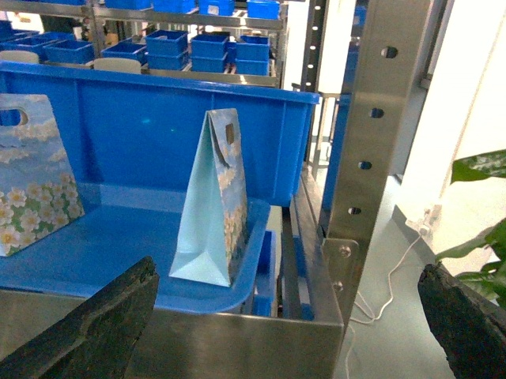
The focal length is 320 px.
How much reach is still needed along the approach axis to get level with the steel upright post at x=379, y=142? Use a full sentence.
Along the tool axis, the steel upright post at x=379, y=142 sits beyond the tool tip by 0.20 m.
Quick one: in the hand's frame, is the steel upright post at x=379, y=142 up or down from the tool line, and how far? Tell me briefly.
You'd move 0.03 m down.
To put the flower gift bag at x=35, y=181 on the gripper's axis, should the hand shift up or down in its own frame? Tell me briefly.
Move the gripper down.
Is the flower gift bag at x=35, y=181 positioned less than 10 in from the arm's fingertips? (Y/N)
N
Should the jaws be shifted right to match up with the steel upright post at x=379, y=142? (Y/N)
Y
